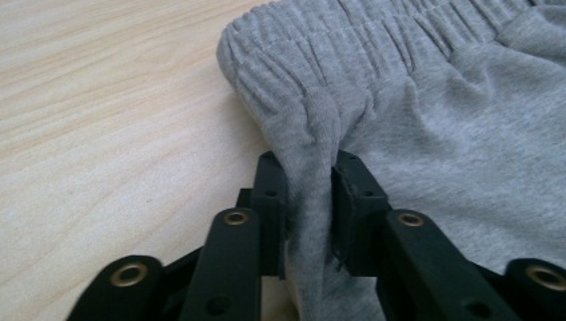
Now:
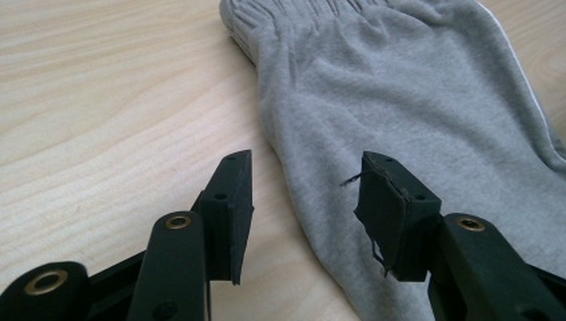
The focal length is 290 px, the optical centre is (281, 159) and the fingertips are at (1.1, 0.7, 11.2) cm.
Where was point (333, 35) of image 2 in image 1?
[399, 110]
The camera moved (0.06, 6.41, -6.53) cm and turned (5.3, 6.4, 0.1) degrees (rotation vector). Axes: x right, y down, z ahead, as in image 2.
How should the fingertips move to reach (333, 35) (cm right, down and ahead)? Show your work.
In image 1: (399, 110)
Lens distortion: small
Corrected for the turn = (399, 110) rotated by (-5.3, -6.4, -0.1) degrees = (362, 138)
Shift in y = 138 - 35 = 103 px
Pixels from centre = 138 - 159 = -21 px
Depth = (focal length × move down - pixels from centre × move ahead) / shift = (290 × 6.41 - (-21) × (-6.53)) / 103 = (1858.9 - 137.13) / 103 = 1721.77 / 103 = 16.7 cm
Right of the camera = (x - centre x) × depth / focal length = (333 - 281) × 16.7 / 290 = 3.0 cm
Down from the camera = (y - centre y) × depth / focal length = (35 - 159) × 16.7 / 290 = -7.1 cm
From the fingertips = (right, down, depth) - fingertips = (3.0, -7.1, 16.7) - (1.1, 0.7, 11.2) = (1.9, -7.8, 5.5) cm
Would the fingertips close on that exact spot? no
